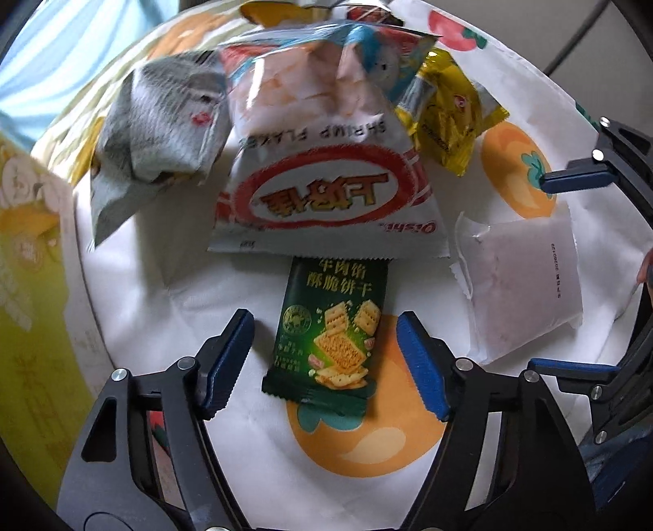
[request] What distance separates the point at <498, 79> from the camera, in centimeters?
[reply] Roughly 14.9 cm
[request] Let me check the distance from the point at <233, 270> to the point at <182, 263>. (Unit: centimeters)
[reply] Roughly 3.3 cm
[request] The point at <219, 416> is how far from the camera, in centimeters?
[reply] Roughly 10.5 cm
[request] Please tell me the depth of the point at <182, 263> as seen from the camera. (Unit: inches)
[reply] Roughly 5.0 in
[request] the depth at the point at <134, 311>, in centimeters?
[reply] Roughly 11.9 cm
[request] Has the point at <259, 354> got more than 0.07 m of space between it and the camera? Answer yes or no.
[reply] Yes
